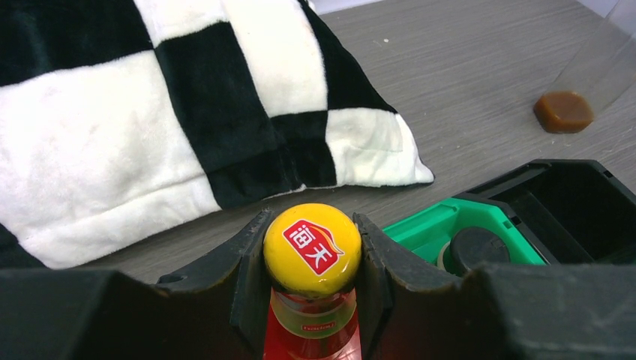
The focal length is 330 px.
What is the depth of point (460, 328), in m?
0.04
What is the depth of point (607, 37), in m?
0.33
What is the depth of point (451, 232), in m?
0.33
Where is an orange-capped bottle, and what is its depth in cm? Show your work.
Location: (312, 244)
Edges: (273, 281), (352, 281)
Apparent size = 352 - 273 = 79 px
True size ≈ 2.6 cm
Distance = focal length * true size / apparent size = 330 * 2.6 / 79 = 10.9 cm
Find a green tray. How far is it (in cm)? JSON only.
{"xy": [427, 229], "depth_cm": 30.7}
